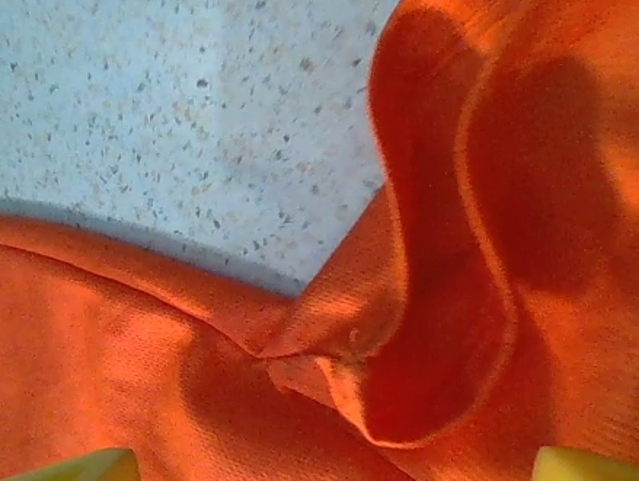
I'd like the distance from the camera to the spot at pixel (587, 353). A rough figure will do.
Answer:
Estimated at 11cm.
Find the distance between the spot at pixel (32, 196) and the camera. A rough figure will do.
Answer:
It's roughly 24cm from the lens.
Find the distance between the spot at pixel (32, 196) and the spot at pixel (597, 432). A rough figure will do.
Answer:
Around 22cm, point to point.
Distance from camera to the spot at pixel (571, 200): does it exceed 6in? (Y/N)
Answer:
N.
